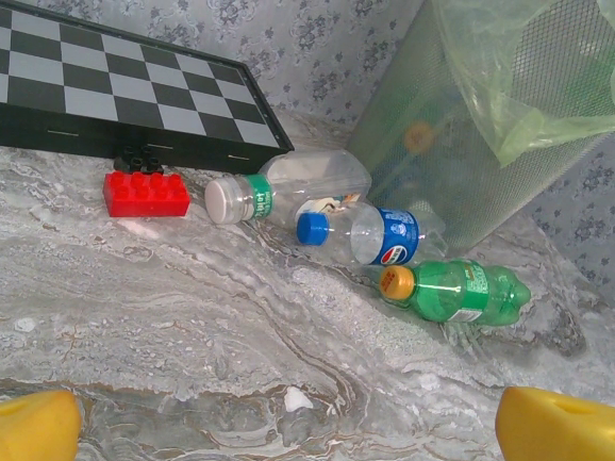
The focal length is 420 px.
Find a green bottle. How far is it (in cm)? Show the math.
Position in the image: (455, 290)
Edges: (452, 320), (456, 261)
Apparent size = √((456 − 452)² + (320 − 261)²) = 59 px
True size ≈ 5.5 cm
Depth = focal length × true size ÷ apparent size = 420 × 5.5 ÷ 59 = 39.2 cm
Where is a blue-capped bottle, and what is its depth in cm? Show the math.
Position in the image: (358, 234)
Edges: (372, 206), (372, 263)
Apparent size = 263 − 206 = 57 px
True size ≈ 5.5 cm
Depth = focal length × true size ÷ apparent size = 420 × 5.5 ÷ 57 = 40.5 cm
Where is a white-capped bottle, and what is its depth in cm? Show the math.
Position in the image: (299, 181)
Edges: (275, 158), (297, 217)
Apparent size = √((297 − 275)² + (217 − 158)²) = 63 px
True size ≈ 5.9 cm
Depth = focal length × true size ÷ apparent size = 420 × 5.9 ÷ 63 = 39.3 cm
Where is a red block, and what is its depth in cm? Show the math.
Position in the image: (136, 194)
Edges: (103, 194), (187, 194)
Apparent size = 187 − 103 = 84 px
True size ≈ 6.6 cm
Depth = focal length × true size ÷ apparent size = 420 × 6.6 ÷ 84 = 33.0 cm
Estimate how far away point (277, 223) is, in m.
0.40
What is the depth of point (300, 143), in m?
0.55
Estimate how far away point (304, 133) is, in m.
0.58
